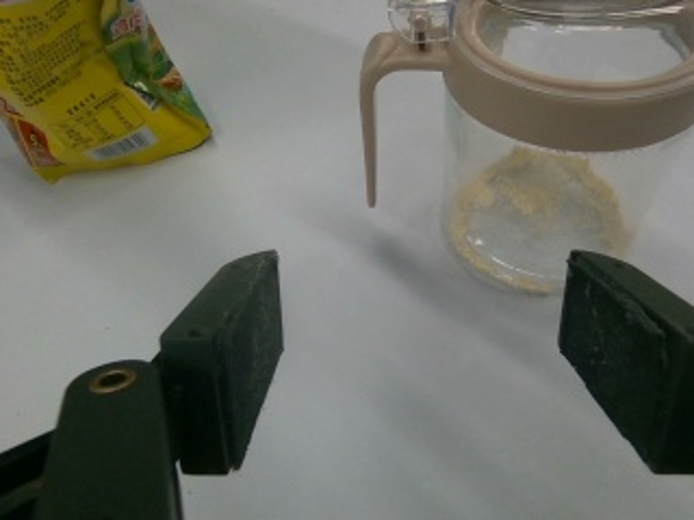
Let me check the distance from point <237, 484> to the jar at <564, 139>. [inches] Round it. Around 6 inches.
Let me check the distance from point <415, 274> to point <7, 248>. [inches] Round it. Around 8 inches.
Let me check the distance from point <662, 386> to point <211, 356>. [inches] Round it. Around 3 inches.
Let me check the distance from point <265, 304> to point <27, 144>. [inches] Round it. Around 9 inches.
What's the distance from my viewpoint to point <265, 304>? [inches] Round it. Approximately 4 inches.
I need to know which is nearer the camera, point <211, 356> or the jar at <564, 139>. Point <211, 356>, I think.
